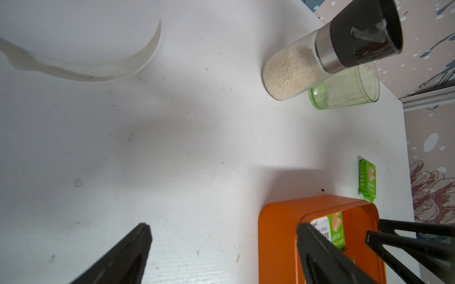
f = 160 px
If we moved the green packet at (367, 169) instead of the camera, which way sideways would it need to go to be horizontally centred in the photo?
Left
In this wrist-camera image, is the green packet closer to the camera than the translucent green cup or farther from it?
Farther
If the gripper stays put, does the translucent green cup need to shift left to align with it? Answer yes or no.
Yes
